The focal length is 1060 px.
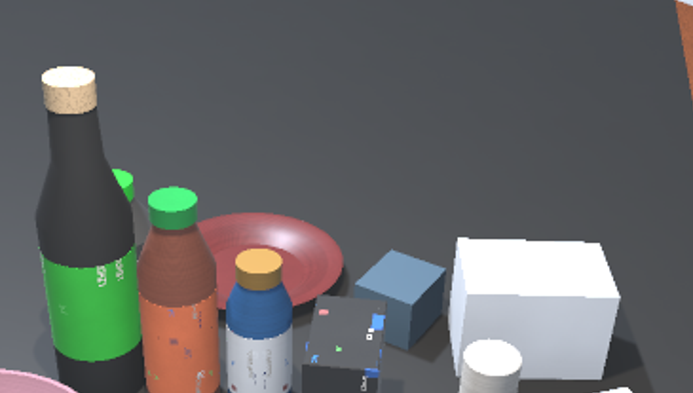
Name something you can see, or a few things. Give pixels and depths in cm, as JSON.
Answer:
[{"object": "box", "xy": [534, 304], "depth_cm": 74.1}, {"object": "bottle", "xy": [179, 310], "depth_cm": 67.7}]

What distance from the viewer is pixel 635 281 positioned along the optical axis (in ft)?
2.94

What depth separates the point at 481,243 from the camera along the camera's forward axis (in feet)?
2.60

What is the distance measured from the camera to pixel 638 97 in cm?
122.8

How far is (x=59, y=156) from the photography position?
2.146ft

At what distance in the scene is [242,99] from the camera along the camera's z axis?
3.844ft

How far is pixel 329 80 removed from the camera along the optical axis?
1.23 meters

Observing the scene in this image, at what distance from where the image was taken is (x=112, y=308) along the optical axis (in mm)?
698
